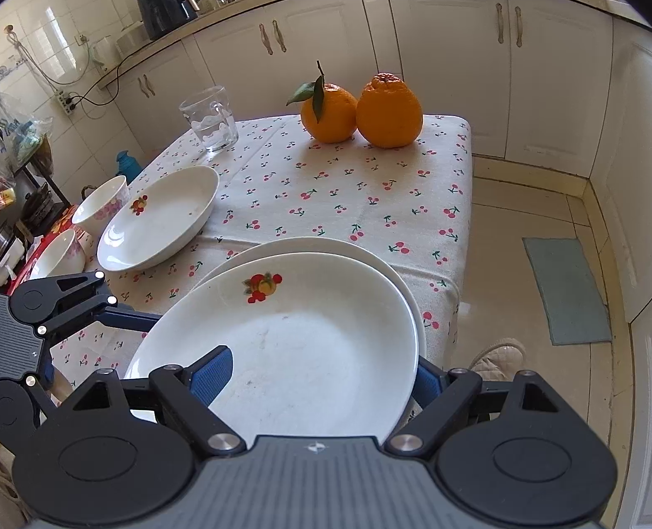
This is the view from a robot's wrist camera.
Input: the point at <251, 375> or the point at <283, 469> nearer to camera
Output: The point at <283, 469>, by the look of it.
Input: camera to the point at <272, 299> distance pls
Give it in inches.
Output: The depth is 7.7 inches.
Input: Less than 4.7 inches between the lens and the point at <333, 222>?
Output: No
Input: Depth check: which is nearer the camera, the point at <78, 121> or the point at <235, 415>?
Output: Should be the point at <235, 415>.
